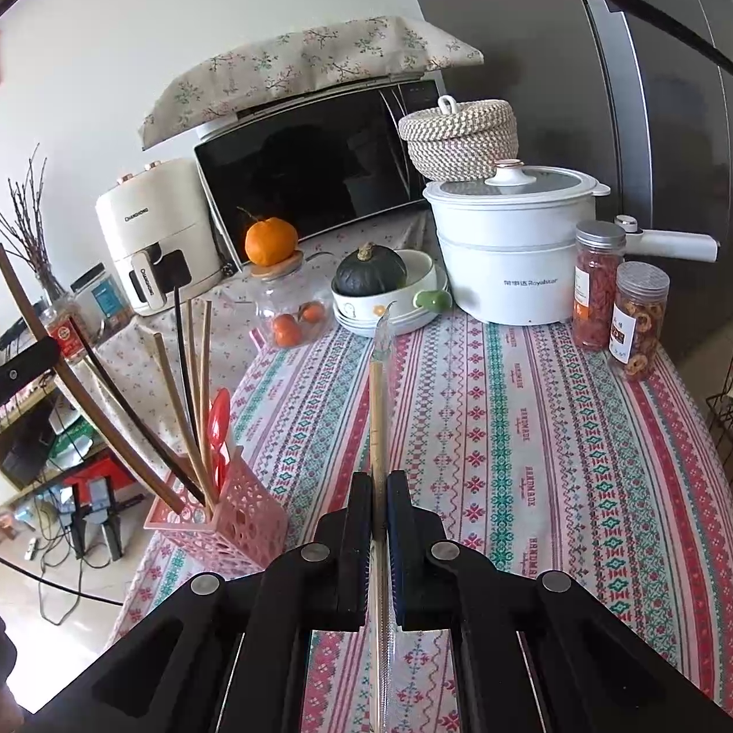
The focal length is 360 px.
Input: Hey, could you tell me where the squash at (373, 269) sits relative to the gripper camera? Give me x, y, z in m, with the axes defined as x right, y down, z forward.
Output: (-0.010, -0.159, 0.450)
